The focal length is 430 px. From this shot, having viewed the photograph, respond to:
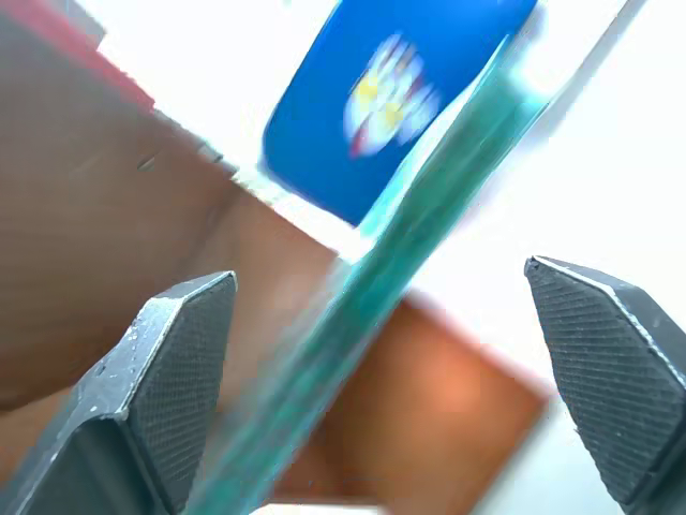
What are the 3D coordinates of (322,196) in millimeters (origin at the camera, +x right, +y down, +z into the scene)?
(-21, -63, 428)

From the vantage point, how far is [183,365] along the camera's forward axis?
0.248 ft

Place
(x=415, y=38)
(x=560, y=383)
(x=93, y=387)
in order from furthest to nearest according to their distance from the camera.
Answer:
(x=415, y=38), (x=560, y=383), (x=93, y=387)

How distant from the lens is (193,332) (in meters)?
0.080

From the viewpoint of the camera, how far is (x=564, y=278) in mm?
89

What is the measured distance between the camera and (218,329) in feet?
0.309

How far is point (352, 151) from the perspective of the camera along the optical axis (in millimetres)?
424

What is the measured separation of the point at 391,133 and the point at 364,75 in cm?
6.2

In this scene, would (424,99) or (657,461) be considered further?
(424,99)

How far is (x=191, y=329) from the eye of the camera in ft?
0.260

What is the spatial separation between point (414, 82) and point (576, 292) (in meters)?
0.374

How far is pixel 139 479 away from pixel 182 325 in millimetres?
25

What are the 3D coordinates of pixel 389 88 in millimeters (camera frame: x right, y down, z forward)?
(45, -166, 410)

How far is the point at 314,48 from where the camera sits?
38.5 cm

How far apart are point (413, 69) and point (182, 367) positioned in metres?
0.400

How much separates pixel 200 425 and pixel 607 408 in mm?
77

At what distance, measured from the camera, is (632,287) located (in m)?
0.077

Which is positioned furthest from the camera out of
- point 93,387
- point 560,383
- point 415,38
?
point 415,38

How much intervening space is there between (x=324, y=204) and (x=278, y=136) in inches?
3.12

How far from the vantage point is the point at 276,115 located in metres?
0.398

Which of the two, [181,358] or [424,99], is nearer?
[181,358]

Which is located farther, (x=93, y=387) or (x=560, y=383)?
(x=560, y=383)

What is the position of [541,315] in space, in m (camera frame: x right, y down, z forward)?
(0.047, 0.014, 0.100)
